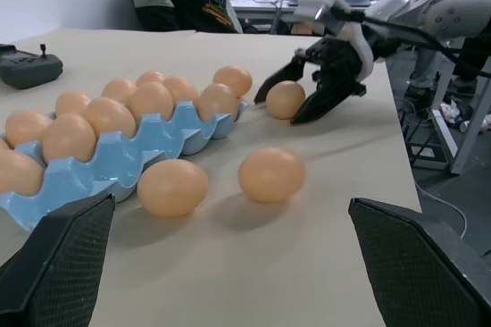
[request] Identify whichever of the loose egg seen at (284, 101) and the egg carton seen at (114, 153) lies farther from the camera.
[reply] the loose egg
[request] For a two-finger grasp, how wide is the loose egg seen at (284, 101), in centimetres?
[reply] 3.6 centimetres
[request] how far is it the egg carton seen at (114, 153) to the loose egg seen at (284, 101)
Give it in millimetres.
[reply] 193 millimetres
